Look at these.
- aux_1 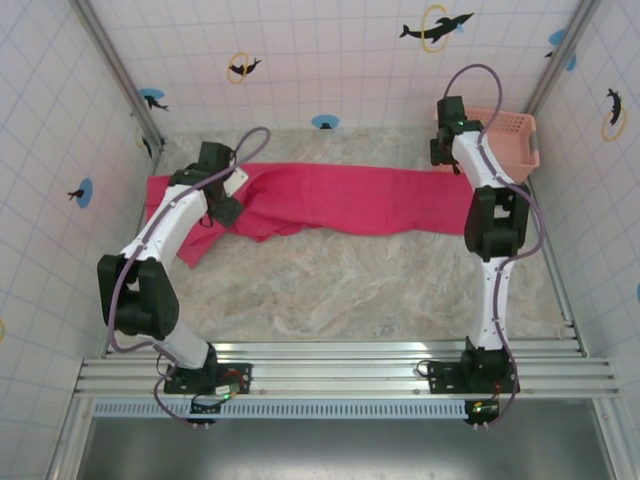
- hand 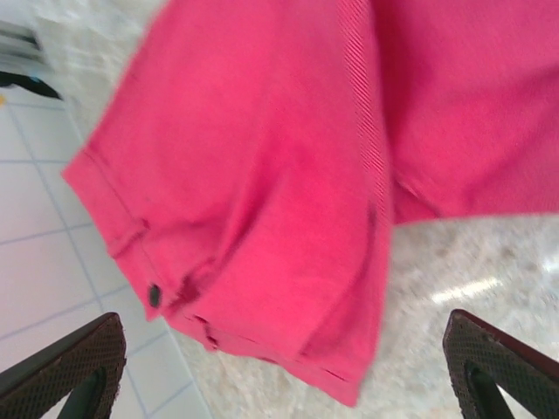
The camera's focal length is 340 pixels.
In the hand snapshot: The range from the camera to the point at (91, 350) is 0.080 meters.
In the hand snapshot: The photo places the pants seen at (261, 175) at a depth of 0.241 meters.
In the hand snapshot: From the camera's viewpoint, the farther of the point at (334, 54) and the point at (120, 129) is the point at (120, 129).
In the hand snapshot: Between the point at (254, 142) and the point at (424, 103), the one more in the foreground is the point at (424, 103).
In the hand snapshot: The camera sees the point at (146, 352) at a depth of 0.385 meters.
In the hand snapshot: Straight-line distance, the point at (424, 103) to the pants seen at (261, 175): 0.113 meters.
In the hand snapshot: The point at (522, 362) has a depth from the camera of 0.064 meters.
